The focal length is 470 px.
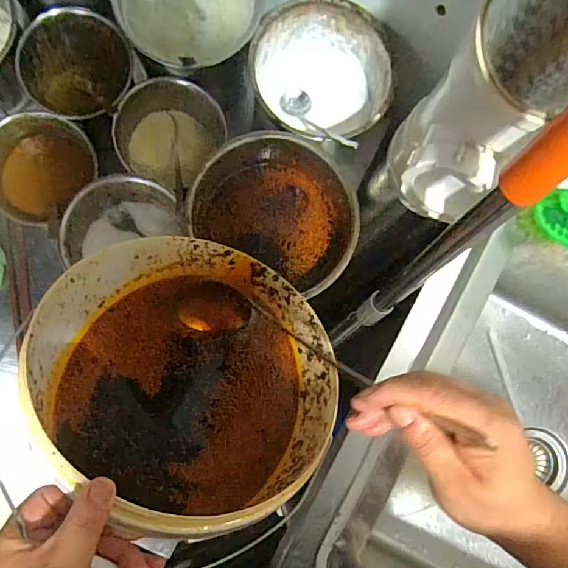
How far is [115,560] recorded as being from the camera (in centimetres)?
27.4

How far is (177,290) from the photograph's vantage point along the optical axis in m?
0.443

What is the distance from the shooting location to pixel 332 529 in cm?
46.2

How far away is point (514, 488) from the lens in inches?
10.68

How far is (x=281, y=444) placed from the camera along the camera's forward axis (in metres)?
0.422

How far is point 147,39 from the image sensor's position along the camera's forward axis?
55.0cm

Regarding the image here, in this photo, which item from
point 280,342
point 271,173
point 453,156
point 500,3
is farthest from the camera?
point 271,173

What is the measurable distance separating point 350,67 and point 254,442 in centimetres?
45.2

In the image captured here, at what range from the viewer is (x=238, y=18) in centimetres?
56.3

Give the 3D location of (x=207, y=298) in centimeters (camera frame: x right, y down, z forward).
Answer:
(-7.3, 1.8, 44.4)

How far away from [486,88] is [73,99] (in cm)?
48.4

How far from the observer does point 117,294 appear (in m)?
0.426

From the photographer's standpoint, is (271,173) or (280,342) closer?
(280,342)

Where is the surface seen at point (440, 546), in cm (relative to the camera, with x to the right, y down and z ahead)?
(22.6, 38.3, 63.0)

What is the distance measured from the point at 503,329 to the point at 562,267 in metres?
0.161

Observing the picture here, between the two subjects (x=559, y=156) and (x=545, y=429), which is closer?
(x=559, y=156)

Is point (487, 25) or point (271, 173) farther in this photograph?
point (271, 173)

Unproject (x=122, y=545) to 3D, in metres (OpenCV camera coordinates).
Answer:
(-0.107, 0.173, 0.280)

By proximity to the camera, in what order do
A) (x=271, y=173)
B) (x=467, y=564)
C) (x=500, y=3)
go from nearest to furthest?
(x=500, y=3) < (x=271, y=173) < (x=467, y=564)

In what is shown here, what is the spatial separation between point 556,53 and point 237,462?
377mm

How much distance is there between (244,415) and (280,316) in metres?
0.100

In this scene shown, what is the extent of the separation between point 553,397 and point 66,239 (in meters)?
0.702

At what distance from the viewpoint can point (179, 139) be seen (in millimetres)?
598
